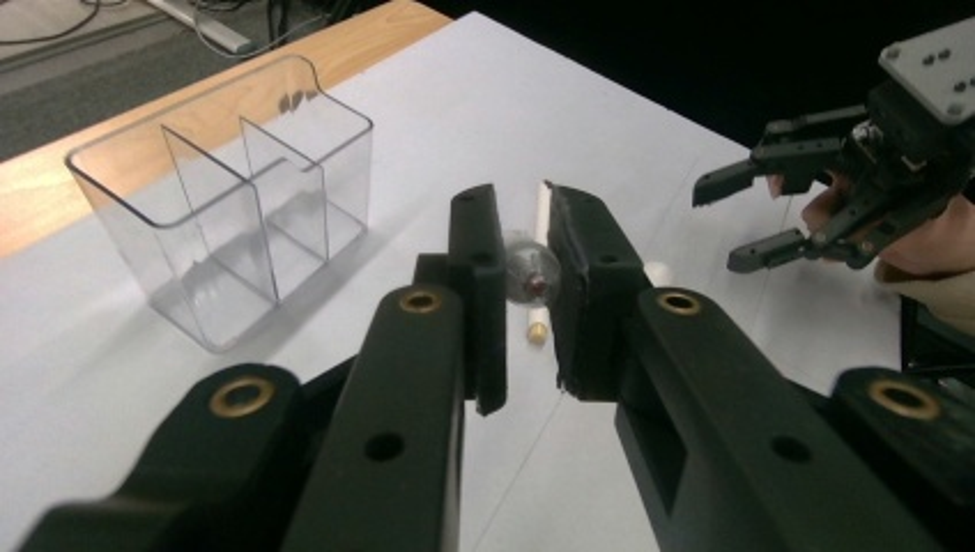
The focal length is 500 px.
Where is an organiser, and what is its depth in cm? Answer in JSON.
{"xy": [198, 235], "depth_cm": 20.6}
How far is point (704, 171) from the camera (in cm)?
46.5
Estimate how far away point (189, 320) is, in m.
0.248
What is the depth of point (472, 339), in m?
0.090
